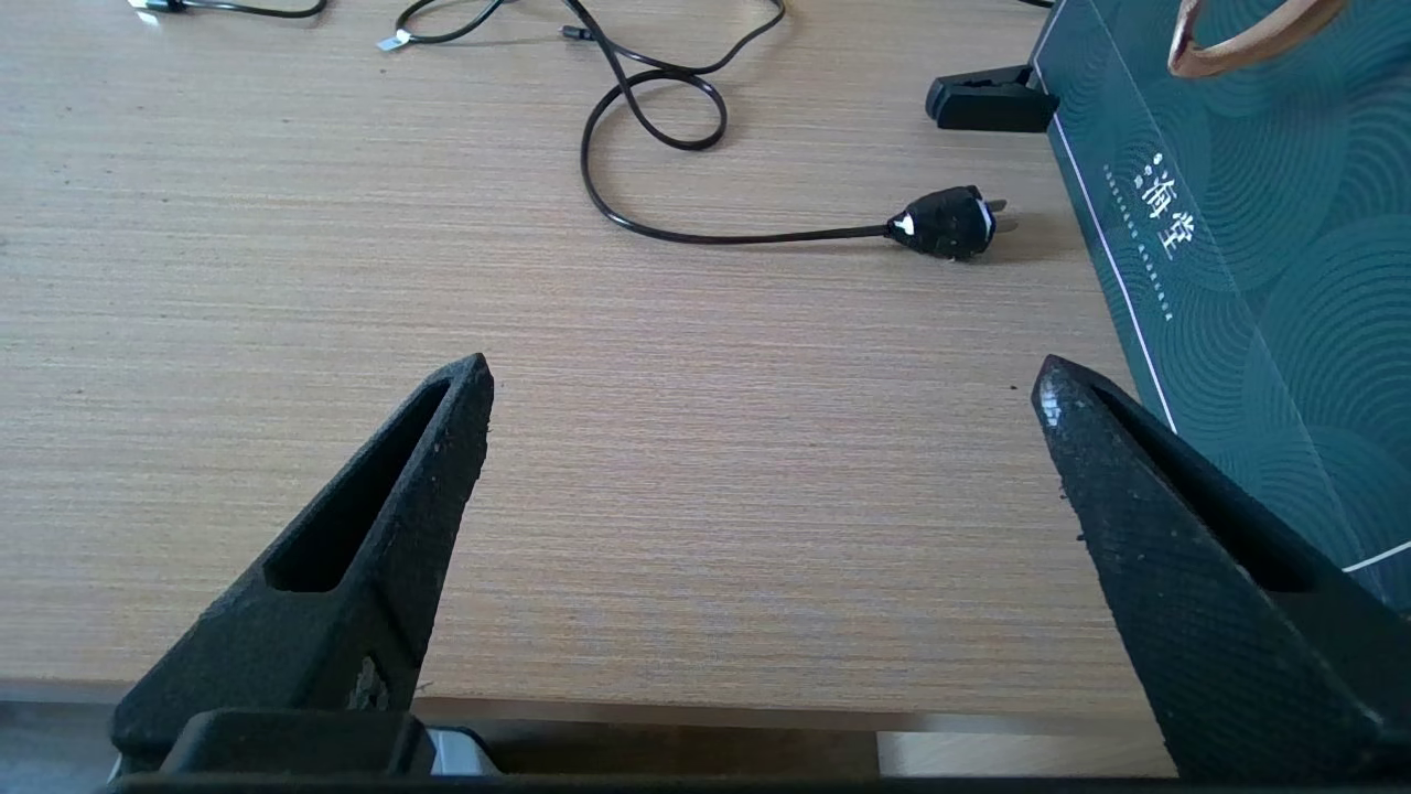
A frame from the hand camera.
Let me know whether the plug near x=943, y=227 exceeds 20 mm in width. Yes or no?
yes
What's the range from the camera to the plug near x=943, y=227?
347 mm
